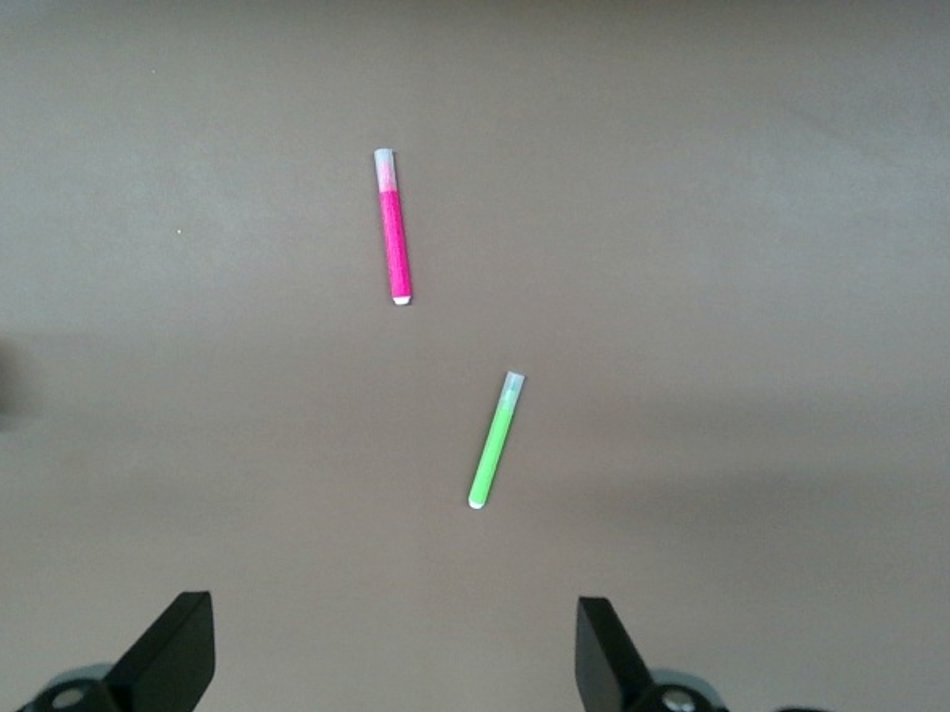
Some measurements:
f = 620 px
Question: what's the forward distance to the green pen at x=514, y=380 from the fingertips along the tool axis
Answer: 40.2 cm along the approach axis.

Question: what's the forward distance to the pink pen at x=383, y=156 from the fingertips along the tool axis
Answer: 39.3 cm along the approach axis.

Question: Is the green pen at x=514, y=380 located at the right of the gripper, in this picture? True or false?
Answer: True

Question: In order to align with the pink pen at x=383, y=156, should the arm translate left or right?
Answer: The answer is left.

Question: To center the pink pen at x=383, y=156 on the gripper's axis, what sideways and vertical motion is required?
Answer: Go 3.6 cm left and 21.3 cm up.

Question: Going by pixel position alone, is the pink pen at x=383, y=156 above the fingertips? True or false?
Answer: True.

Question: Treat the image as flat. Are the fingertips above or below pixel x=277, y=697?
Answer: In the image, the fingertips are above pixel x=277, y=697.

